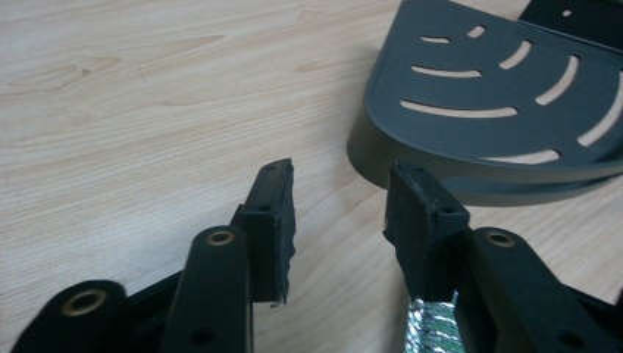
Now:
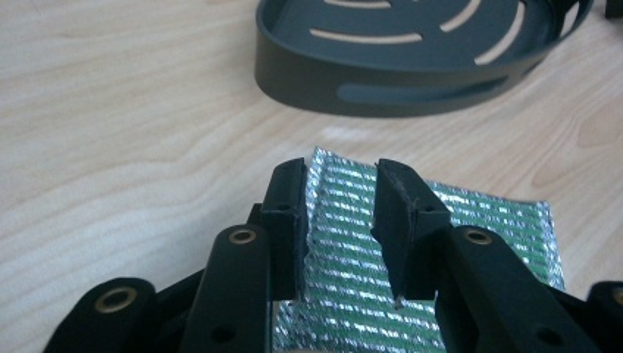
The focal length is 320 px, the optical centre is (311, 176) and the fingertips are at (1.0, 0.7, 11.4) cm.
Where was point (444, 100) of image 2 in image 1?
[547, 193]
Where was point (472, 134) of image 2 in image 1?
[583, 229]
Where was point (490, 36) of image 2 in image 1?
[592, 112]
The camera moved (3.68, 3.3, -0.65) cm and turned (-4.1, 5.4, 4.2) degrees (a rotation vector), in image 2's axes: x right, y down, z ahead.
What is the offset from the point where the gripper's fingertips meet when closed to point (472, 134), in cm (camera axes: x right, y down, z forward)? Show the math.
Same point in image 1: (583, 229)
Lens distortion: small
Corrected for the turn = (583, 229) rotated by (4.1, -5.4, -4.2) degrees = (535, 185)
Disparity in x = 535 − 472 = 63 px
Pixels from centre = 535 − 311 = 224 px
Depth = (focal length × move right − pixels from centre × move ahead) / disparity = (320 × 3.68 − 224 × (-0.65)) / 63 = (1177.6 − (-145.6)) / 63 = 1323.2 / 63 = 21.0 cm
Right of the camera = (x − centre x) × depth / focal length = (472 − 311) × 21.0 / 320 = 10.6 cm
Down from the camera = (y − centre y) × depth / focal length = (134 − 176) × 21.0 / 320 = -2.8 cm
Offset = (right, down, depth) − fingertips = (10.6, -2.8, 21.0) − (1.0, 0.7, 11.4) = (9.6, -3.5, 9.6) cm
Between the fingers? no
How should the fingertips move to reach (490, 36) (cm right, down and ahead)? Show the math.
Same point in image 1: (592, 112)
Lens distortion: small
Corrected for the turn = (592, 112) rotated by (4.1, -5.4, -4.2) degrees = (541, 75)
Disparity in x = 541 − 490 = 51 px
Pixels from centre = 541 − 311 = 230 px
Depth = (focal length × move right − pixels from centre × move ahead) / disparity = (320 × 3.68 − 230 × (-0.65)) / 51 = (1177.6 − (-149.5)) / 51 = 1327.1 / 51 = 26.0 cm
Right of the camera ≈ 14.6 cm
Down from the camera ≈ -11.6 cm
Offset = (right, down, depth) − fingertips = (14.6, -11.6, 26.0) − (1.0, 0.7, 11.4) = (13.6, -12.3, 14.6) cm
Between the fingers? no
